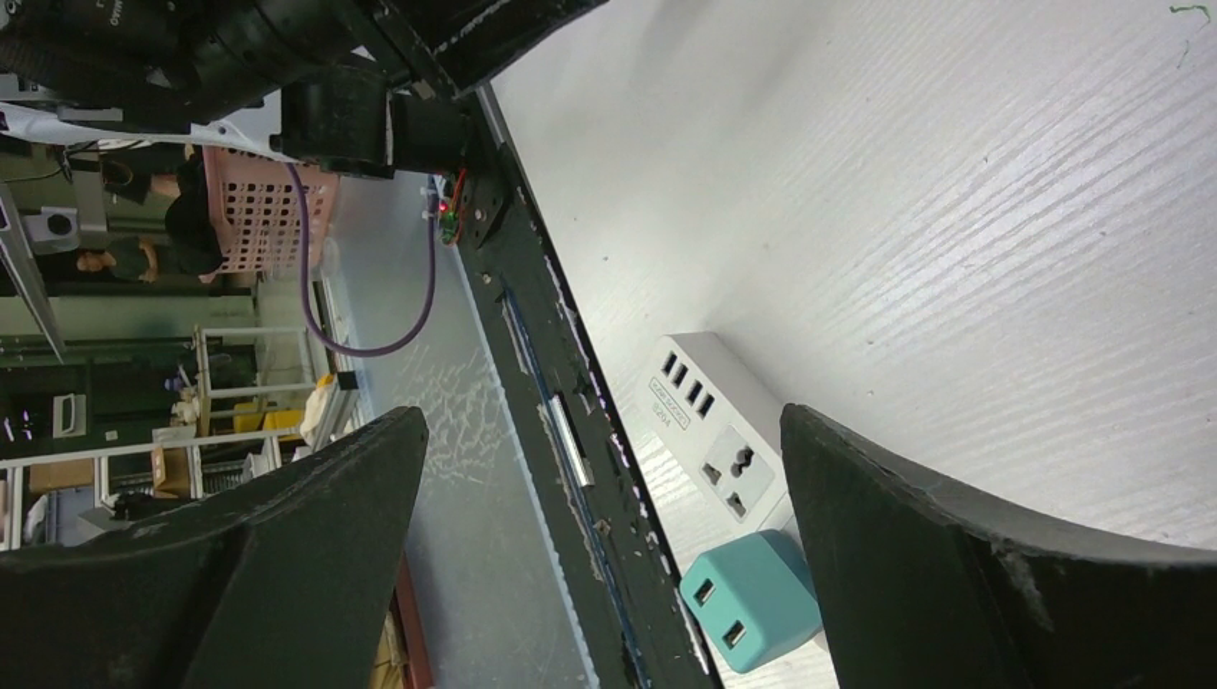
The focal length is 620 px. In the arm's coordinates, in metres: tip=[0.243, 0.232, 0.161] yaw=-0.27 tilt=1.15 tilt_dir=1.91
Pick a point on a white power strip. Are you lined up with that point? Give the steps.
White power strip: at (716, 412)
Where the gripper would land if lowered vertically: (911, 378)
Offset right in the image ≈ -0.075 m
Offset up in the image ≈ -0.020 m
Image right, in the arm's axes = (cos(yaw), sin(yaw)) = (cos(-0.27), sin(-0.27)) = (0.964, -0.267)
Image up, in the arm's axes = (-sin(yaw), cos(yaw)) = (0.267, 0.964)
Move = offset right × image right + offset up × image up = -0.075 × (0.964, -0.267) + (-0.020) × (0.267, 0.964) = (-0.078, 0.001) m
New position = tip + move = (0.243, 0.232) + (-0.078, 0.001) = (0.165, 0.233) m
Length of the move = √((-0.078)² + 0.001²) = 0.078 m
Lined up (within 0.02 m)? 0.078 ≥ 0.02, so no
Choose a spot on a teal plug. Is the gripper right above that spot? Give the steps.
Teal plug: at (745, 584)
Where the gripper would land if lowered vertically: (911, 378)
Offset right in the image ≈ -0.024 m
Offset up in the image ≈ -0.073 m
Image right, in the arm's axes = (cos(yaw), sin(yaw)) = (cos(-0.27), sin(-0.27)) = (0.964, -0.267)
Image up, in the arm's axes = (-sin(yaw), cos(yaw)) = (0.267, 0.964)
Move = offset right × image right + offset up × image up = -0.024 × (0.964, -0.267) + (-0.073) × (0.267, 0.964) = (-0.043, -0.064) m
New position = tip + move = (0.243, 0.232) + (-0.043, -0.064) = (0.200, 0.168) m
Length of the move = √((-0.043)² + (-0.064)²) = 0.077 m
Lined up (within 0.02 m)? 0.077 ≥ 0.02, so no
